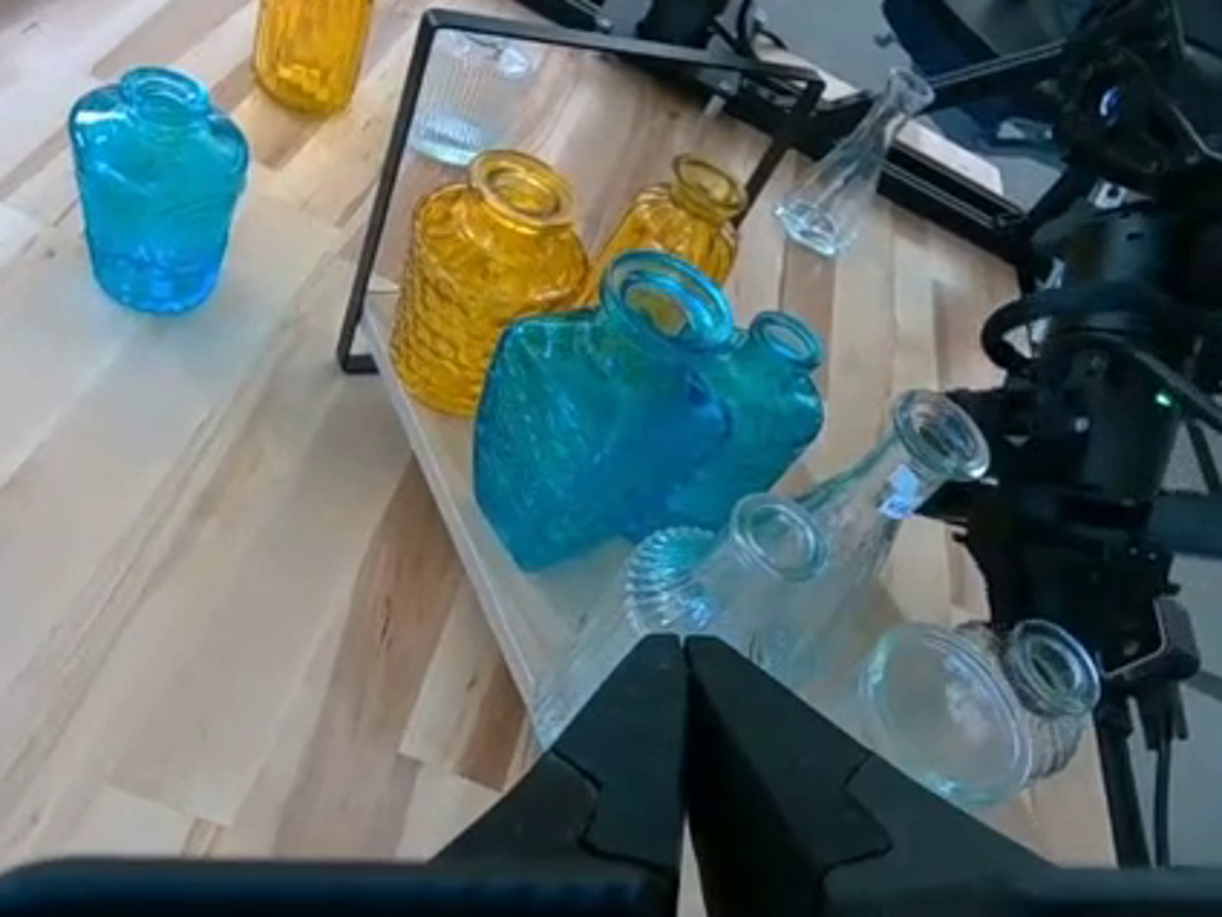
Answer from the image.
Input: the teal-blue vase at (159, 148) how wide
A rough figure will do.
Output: 68 mm
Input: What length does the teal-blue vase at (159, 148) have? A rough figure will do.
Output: 102 mm
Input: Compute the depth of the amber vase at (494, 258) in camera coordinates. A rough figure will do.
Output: 352 mm
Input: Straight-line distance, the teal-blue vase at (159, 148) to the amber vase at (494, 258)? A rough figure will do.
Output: 149 mm
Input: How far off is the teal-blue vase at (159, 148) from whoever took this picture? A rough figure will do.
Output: 375 mm
